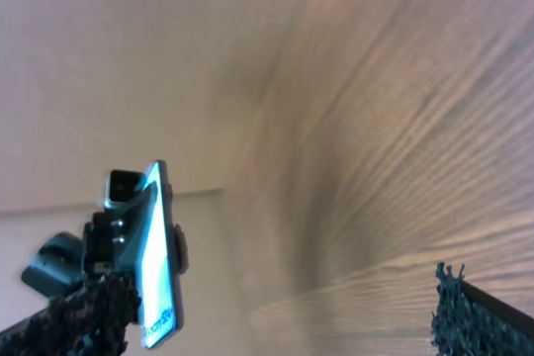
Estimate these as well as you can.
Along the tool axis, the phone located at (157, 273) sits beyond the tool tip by 5.5 inches.
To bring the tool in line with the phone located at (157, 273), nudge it left.
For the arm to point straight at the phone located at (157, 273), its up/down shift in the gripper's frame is 4.6 inches down.
